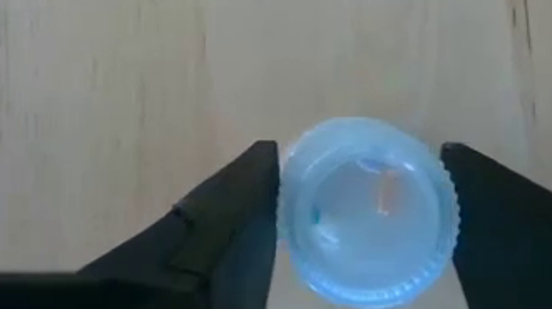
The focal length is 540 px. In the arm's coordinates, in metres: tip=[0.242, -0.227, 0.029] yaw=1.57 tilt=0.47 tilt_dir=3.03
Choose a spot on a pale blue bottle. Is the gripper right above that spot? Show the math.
Pale blue bottle: at (368, 211)
Where the gripper would land: (369, 168)
Offset right in the image ≈ -0.003 m
Offset up in the image ≈ -0.006 m
Image right, in the arm's axes = (cos(yaw), sin(yaw)) = (cos(1.57), sin(1.57)) = (0.001, 1.000)
Image up, in the arm's axes = (-sin(yaw), cos(yaw)) = (-1.000, 0.001)
Move = offset right × image right + offset up × image up = -0.003 × (0.001, 1.000) + (-0.006) × (-1.000, 0.001) = (0.006, -0.003) m
New position = tip + move = (0.242, -0.227) + (0.006, -0.003) = (0.248, -0.230) m
Length of the move = √(0.006² + (-0.003)²) = 0.007 m
Lined up (within 0.02 m)? 0.007 < 0.02, so yes
